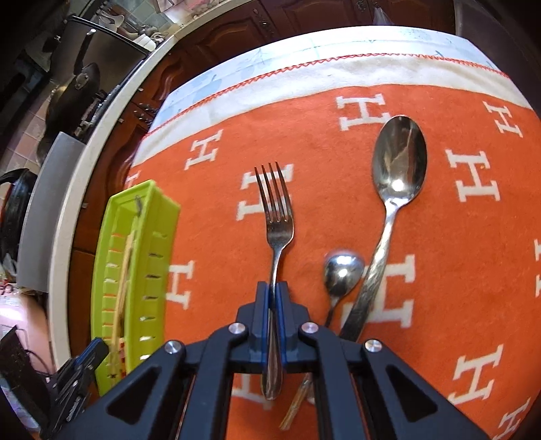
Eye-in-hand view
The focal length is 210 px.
Q1. Depth check: which is nearer the camera, the spot at pixel (144, 303) or the orange cloth at (220, 142)?
A1. In this photo, of the spot at pixel (144, 303) and the orange cloth at (220, 142), the one closer to the camera is the spot at pixel (144, 303).

Q2. how far away is the spot at pixel (119, 195) from the camera in this shot
Give it in cm.
A2. The estimated depth of the spot at pixel (119, 195) from the camera is 20.0 cm.

Q3. Estimate how far from the lens the fork at (276, 217) is. Give it in cm.
A3. From the viewpoint of this photo, the fork at (276, 217) is 14.7 cm away.

Q4. hey which is further back, the spot at pixel (221, 74) or the spot at pixel (320, 352)
A4. Out of the spot at pixel (221, 74) and the spot at pixel (320, 352), the one further from the camera is the spot at pixel (221, 74).

Q5. What's the straight distance from the orange cloth at (220, 142) over to the fork at (276, 217)? Give it in cm.
A5. In the real scene, the orange cloth at (220, 142) and the fork at (276, 217) are separated by 12.0 cm, point to point.

Q6. Need depth of the spot at pixel (128, 323) from the camera. Give it in cm.
A6. In this image, the depth of the spot at pixel (128, 323) is roughly 13.4 cm.

